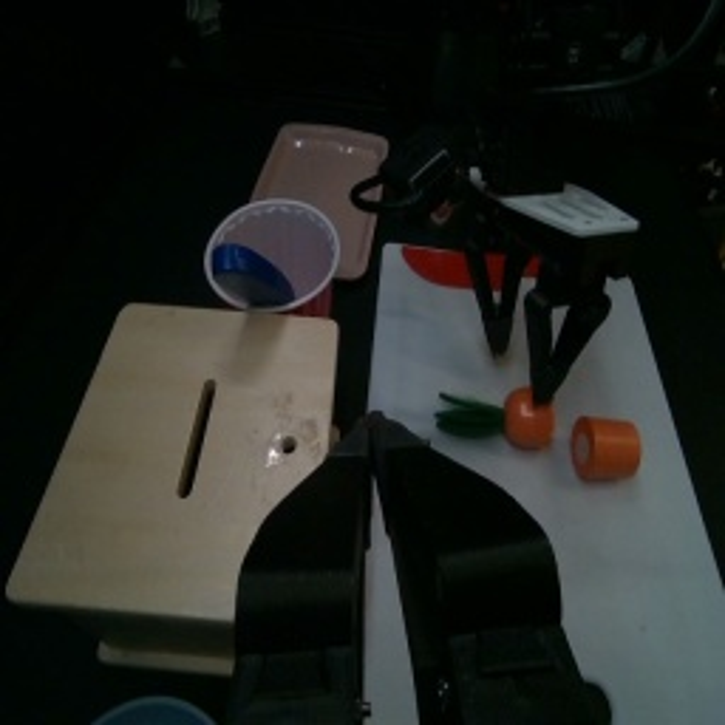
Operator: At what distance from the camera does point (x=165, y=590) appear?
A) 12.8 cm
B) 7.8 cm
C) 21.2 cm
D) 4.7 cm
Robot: C) 21.2 cm
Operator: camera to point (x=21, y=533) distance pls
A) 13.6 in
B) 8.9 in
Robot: A) 13.6 in
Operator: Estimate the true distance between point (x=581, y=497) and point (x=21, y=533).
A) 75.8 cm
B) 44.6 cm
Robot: B) 44.6 cm
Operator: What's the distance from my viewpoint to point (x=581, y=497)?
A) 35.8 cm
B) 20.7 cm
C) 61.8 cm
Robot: A) 35.8 cm
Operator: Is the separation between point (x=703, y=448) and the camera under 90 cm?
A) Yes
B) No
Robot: A) Yes
